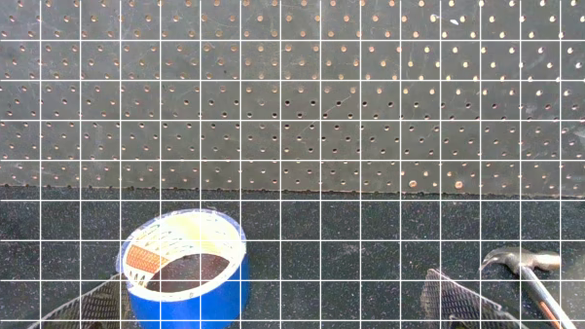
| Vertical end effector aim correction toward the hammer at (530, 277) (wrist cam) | down |
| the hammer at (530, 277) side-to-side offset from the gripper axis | right: 20 centimeters |
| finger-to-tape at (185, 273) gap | 20 centimeters |
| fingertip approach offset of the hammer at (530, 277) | 11 centimeters |
